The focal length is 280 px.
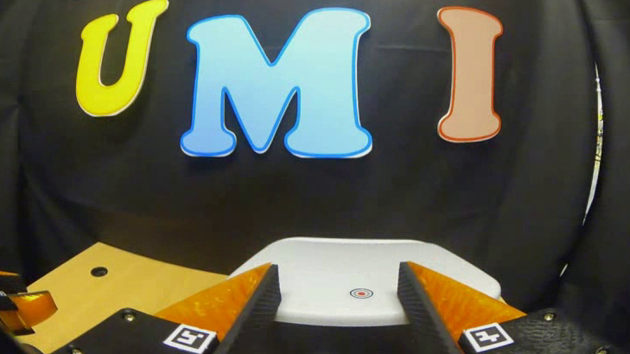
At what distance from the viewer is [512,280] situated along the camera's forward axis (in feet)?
1.75

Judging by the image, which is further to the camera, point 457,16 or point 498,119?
point 498,119

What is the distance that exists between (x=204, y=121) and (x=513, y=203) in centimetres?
67.6

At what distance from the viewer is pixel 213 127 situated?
1.549 ft

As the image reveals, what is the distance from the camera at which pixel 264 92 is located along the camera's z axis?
44.6 centimetres

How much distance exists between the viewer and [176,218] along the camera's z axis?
550mm

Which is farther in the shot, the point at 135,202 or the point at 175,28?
the point at 135,202

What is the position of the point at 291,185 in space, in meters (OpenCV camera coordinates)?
(-0.042, 0.017, 0.496)

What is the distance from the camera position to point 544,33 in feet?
1.22

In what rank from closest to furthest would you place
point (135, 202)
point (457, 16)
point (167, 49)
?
point (457, 16), point (167, 49), point (135, 202)

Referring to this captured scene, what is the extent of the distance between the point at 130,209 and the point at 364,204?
1.768 ft

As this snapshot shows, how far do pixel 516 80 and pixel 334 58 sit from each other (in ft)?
1.26

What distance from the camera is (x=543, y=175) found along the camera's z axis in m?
0.46

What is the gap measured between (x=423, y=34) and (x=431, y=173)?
297 mm

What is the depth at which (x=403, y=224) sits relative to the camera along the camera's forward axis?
0.52m

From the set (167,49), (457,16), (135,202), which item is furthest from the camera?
(135,202)

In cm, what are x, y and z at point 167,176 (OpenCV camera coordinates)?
(-30.9, 0.6, 51.8)

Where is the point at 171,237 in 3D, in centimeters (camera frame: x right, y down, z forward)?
(-33.9, 16.9, 57.5)

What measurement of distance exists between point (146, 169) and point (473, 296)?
608mm

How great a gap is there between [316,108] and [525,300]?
792mm

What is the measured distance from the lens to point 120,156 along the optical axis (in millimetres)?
513

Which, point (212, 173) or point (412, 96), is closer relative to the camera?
point (412, 96)

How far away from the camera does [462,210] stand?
1.690 feet
